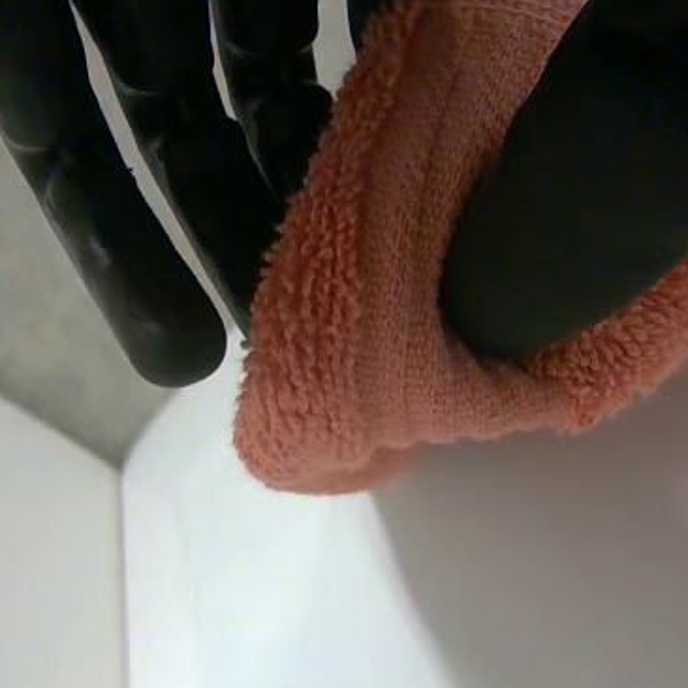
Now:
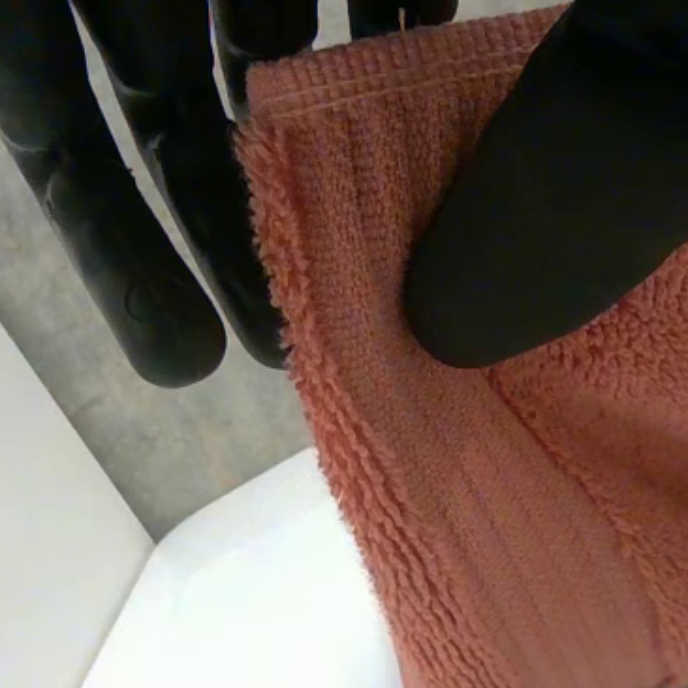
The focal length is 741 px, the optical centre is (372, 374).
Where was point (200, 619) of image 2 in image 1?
[209, 512]
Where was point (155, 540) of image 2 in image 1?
[119, 466]
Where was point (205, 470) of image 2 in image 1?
[140, 389]
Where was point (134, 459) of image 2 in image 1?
[68, 403]
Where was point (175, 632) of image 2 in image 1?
[192, 530]
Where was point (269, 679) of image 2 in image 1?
[304, 530]
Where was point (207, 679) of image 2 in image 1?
[246, 552]
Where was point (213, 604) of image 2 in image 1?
[214, 496]
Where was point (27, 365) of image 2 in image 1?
out of view
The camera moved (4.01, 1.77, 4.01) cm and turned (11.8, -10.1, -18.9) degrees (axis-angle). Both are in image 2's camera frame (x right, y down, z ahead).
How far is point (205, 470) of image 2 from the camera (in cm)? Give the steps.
In image 1: (140, 389)
Lens distortion: small
With the camera's turn undone = (140, 389) rotated by (-11.8, 10.1, 18.9) degrees = (256, 484)
Parallax in x = 256 - 205 = 51 px
Pixels from centre = 256 - 372 = -116 px
Depth = (focal length × move right - pixels from centre × move ahead) / parallax = (741 × 4.01 - (-116) × 4.01) / 51 = (2971.41 - (-465.16)) / 51 = 3436.57 / 51 = 67.4 cm
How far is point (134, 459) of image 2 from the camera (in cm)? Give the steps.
In image 1: (68, 403)
Lens distortion: small
With the camera's turn undone = (68, 403) rotated by (-11.8, 10.1, 18.9) degrees = (189, 474)
Parallax in x = 189 - 134 = 55 px
Pixels from centre = 189 - 372 = -183 px
Depth = (focal length × move right - pixels from centre × move ahead) / parallax = (741 × 4.01 - (-183) × 4.01) / 55 = (2971.41 - (-733.83)) / 55 = 3705.24 / 55 = 67.4 cm
